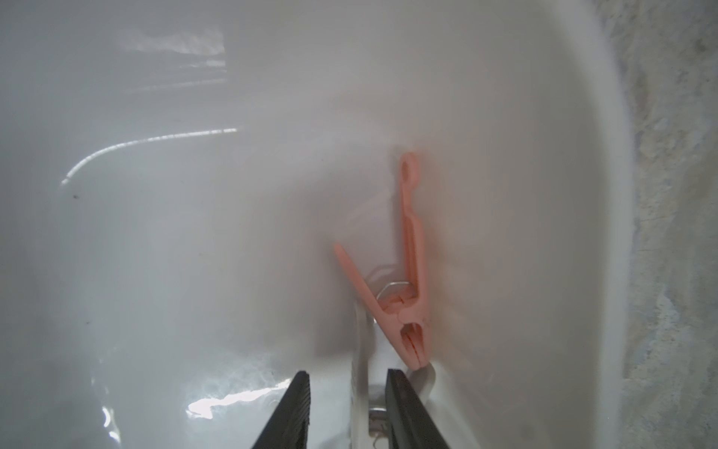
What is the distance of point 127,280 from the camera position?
9.2 cm

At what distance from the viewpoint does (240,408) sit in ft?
0.357

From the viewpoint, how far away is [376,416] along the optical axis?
11.3 centimetres

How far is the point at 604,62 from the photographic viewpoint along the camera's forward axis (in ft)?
0.361

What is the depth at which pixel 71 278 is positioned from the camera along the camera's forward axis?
0.089m

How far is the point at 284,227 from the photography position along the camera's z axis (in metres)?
0.097

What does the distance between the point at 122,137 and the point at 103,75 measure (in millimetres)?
19

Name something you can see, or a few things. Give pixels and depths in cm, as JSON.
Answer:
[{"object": "salmon clothespin", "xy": [412, 280], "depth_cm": 10.2}, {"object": "pale clothespin", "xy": [359, 342], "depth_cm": 10.9}]

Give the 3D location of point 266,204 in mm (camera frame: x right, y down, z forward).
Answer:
(-31, -12, 95)

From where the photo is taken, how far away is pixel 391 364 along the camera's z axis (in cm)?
11.3

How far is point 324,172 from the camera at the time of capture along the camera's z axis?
9.5 cm

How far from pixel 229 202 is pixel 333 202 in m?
0.038

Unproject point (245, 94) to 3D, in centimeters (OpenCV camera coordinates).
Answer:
(-3.5, -4.6, 8.7)

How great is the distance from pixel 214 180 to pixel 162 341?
0.063 metres

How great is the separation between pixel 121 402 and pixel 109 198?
0.248ft

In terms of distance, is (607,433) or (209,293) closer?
(209,293)

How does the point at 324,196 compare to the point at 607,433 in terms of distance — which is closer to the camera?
the point at 324,196
